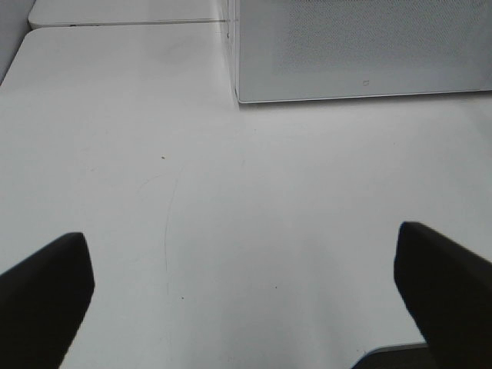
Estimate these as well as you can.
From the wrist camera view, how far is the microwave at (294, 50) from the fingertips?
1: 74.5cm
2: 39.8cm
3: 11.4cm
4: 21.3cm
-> 2
